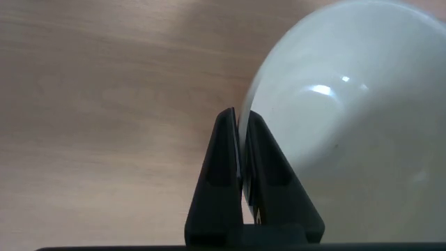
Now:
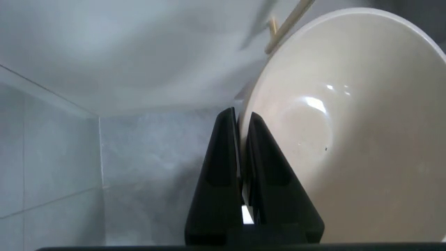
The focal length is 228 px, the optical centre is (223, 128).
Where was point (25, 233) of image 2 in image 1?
out of view
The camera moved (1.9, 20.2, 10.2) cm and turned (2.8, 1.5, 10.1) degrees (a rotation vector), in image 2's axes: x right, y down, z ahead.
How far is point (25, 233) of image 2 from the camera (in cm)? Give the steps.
Match in image 1: out of view, so can't triangulate
Estimated depth ≈ 40.5 cm
